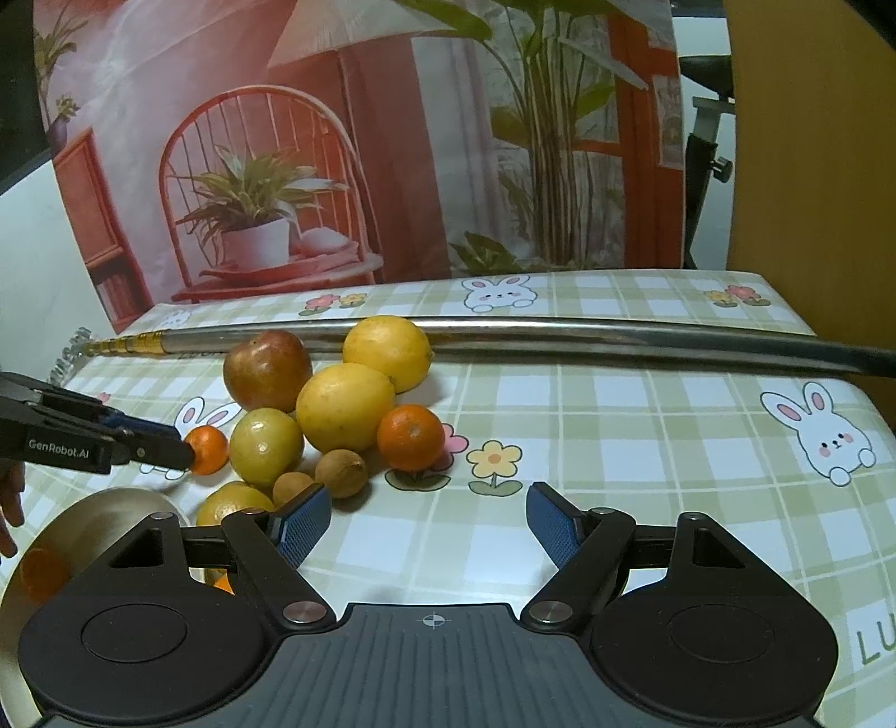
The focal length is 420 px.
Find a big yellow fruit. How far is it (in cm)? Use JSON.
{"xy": [390, 345], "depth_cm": 26.6}
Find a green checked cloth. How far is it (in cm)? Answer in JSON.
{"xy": [654, 446], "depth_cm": 21.7}
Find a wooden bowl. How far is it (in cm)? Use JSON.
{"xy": [85, 529], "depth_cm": 20.6}
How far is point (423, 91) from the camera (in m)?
0.485
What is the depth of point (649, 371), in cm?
27.0
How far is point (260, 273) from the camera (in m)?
0.704
